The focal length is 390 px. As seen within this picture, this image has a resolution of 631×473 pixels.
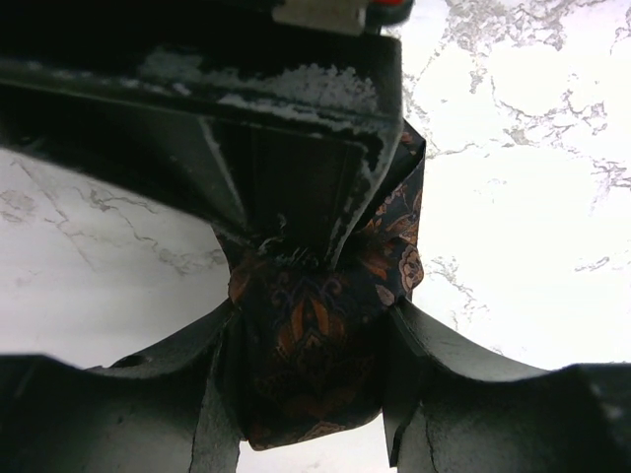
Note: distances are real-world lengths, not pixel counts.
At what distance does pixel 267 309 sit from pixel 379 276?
0.110 feet

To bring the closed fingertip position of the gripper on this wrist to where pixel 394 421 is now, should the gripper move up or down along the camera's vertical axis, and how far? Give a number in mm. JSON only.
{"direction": "down", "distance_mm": 30}

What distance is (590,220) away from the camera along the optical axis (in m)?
0.16

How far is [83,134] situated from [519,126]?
146 mm

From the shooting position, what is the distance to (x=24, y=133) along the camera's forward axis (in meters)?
0.06

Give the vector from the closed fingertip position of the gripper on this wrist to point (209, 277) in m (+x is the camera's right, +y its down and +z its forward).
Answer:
(-0.044, -0.003, 0.007)

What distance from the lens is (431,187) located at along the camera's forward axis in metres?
0.15

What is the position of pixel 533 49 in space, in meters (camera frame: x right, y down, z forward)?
(0.078, -0.069, 0.141)

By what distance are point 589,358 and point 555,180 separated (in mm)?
93

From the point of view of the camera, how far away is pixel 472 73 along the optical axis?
14.2 cm

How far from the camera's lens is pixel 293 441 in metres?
0.11

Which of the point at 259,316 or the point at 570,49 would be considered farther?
the point at 570,49

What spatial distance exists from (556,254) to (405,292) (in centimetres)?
9.3

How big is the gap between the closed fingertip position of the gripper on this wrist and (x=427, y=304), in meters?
0.05

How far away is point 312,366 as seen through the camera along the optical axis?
104 mm

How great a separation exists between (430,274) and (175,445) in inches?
4.95

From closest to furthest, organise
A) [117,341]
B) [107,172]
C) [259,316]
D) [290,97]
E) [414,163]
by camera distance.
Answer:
[290,97], [107,172], [259,316], [414,163], [117,341]

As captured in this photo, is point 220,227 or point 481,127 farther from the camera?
point 481,127

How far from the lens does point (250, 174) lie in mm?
71

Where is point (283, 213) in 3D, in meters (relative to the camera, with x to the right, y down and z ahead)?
(-0.008, -0.005, 0.082)

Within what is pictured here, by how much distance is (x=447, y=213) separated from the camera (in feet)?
0.52

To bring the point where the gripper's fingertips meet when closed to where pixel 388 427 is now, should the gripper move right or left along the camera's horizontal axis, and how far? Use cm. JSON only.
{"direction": "right", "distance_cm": 2.1}

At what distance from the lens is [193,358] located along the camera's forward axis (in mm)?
74

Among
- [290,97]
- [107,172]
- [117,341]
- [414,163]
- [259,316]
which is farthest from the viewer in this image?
[117,341]

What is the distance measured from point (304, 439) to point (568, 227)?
13.8 cm

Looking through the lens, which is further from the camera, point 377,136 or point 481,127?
point 481,127

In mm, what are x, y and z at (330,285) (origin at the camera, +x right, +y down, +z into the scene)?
(3, 13, 109)
